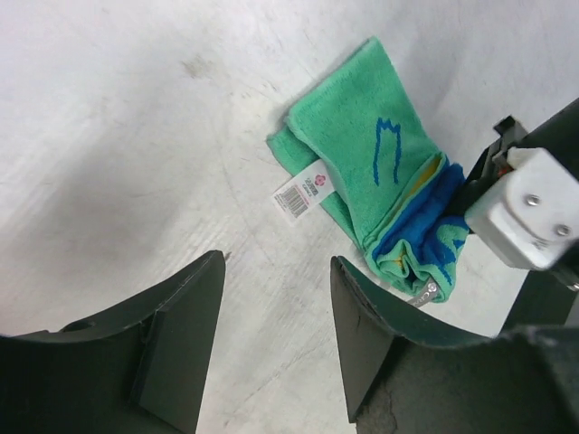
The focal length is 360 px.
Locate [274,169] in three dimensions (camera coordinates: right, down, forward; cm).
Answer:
(-1.0, -3.8, 26.4)

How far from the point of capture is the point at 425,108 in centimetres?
33.4

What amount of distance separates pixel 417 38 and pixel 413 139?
0.094 metres

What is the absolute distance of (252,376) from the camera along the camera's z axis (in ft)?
0.891

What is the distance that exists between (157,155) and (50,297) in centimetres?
10.4

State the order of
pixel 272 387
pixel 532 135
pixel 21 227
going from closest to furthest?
1. pixel 21 227
2. pixel 532 135
3. pixel 272 387

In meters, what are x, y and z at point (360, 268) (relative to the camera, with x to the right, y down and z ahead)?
(0.064, 0.042, 0.314)

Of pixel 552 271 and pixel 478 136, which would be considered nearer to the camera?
pixel 552 271

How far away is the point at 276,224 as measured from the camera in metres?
0.270

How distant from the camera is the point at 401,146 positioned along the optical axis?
309mm

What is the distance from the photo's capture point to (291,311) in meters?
0.283

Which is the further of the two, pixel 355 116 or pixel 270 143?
pixel 355 116

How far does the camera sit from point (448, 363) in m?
0.044

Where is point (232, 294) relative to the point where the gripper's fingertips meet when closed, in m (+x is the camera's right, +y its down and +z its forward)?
(-0.035, 0.036, 0.108)

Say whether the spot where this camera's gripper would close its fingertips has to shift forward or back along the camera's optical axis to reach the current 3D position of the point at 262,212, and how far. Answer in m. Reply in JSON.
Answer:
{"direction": "forward", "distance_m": 0.114}

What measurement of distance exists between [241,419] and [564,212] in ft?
0.821

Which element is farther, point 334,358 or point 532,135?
point 334,358

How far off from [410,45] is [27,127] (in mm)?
302

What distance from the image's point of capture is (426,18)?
324 millimetres

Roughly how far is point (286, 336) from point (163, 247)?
0.122 m

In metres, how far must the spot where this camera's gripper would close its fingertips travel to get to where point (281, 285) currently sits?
0.131

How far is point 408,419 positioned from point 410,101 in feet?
1.022

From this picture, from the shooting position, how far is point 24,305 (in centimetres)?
19.6

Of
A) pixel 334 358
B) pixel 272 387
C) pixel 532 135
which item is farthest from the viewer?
pixel 334 358

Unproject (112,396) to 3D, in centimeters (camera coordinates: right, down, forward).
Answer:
(-3.0, 3.1, 6.1)

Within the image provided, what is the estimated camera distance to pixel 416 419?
59mm

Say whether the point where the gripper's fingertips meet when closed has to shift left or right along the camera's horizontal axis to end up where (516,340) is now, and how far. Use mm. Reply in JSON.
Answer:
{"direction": "right", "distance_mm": 27}
